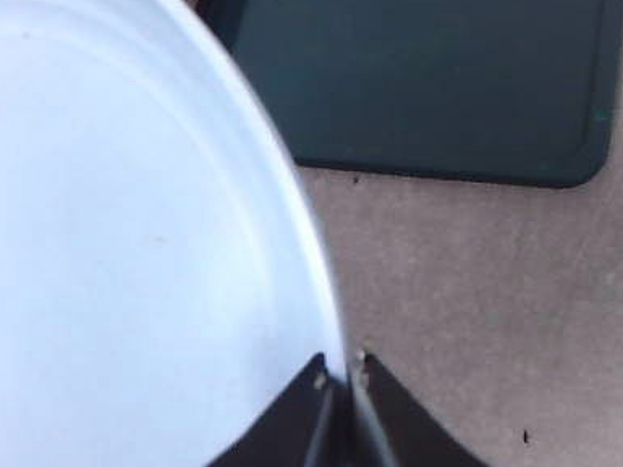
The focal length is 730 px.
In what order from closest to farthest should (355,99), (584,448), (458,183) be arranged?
(584,448) < (458,183) < (355,99)

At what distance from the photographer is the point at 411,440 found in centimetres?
9.6

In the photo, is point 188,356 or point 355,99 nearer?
point 188,356

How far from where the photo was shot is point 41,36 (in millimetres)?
164

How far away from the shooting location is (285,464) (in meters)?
0.090

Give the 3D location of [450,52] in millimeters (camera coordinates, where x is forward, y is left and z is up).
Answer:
(426, -82, 107)

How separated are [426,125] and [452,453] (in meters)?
0.334

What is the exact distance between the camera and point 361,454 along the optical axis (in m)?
0.111

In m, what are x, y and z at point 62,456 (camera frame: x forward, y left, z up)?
(0.188, 0.063, -0.056)

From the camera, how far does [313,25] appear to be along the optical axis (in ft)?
1.518

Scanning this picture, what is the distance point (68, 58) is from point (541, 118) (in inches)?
11.50

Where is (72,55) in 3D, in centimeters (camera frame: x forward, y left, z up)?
(16.2, 5.2, 3.9)

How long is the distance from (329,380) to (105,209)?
0.256 feet

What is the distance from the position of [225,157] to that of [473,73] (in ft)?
0.980

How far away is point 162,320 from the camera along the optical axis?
0.554 ft

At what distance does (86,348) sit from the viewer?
0.591ft

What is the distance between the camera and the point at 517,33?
0.419m

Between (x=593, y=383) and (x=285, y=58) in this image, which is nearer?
(x=593, y=383)

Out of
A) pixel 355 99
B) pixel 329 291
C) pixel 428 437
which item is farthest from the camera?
pixel 355 99

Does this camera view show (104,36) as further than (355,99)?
No

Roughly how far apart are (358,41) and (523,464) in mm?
262

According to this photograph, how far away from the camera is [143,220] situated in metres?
0.165

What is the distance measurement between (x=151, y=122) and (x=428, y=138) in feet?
0.886
